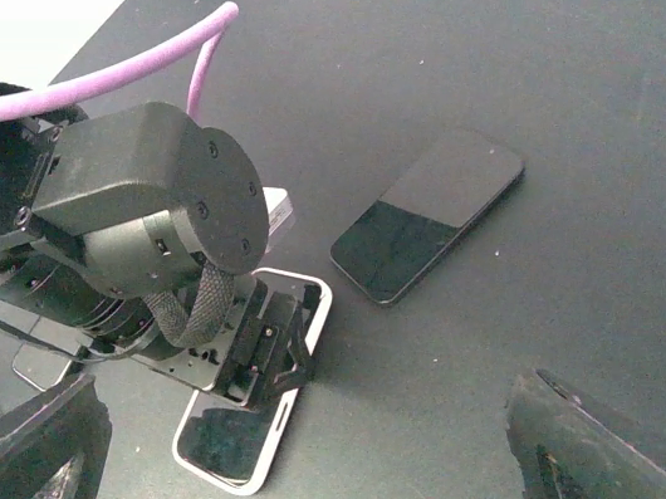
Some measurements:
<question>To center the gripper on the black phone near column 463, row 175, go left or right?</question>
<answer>Aligning the TCP with the black phone near column 463, row 175 requires a shift to the right.</answer>
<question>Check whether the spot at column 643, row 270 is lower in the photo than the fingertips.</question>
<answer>No.</answer>
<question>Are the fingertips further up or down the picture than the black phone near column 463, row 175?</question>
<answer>The fingertips are further down in the picture.</answer>
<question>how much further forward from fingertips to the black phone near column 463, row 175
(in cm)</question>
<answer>Projected onto the approach axis, the distance from the fingertips to the black phone near column 463, row 175 comes to 27.4 centimetres.</answer>
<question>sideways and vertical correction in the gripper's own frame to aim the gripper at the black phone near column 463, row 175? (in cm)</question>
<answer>The sideways and vertical offset from the gripper's axis to the black phone near column 463, row 175 is 11.7 centimetres right and 5.3 centimetres down.</answer>
